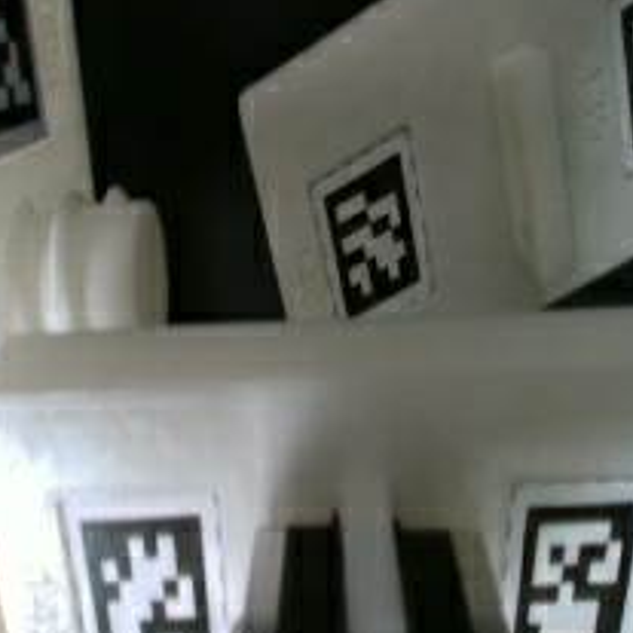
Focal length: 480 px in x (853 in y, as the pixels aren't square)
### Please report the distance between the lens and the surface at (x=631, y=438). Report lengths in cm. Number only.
7.3

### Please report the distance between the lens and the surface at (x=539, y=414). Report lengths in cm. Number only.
7.2

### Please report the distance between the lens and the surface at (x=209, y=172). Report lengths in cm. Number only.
13.4

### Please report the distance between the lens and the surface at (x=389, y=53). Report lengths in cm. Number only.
11.6

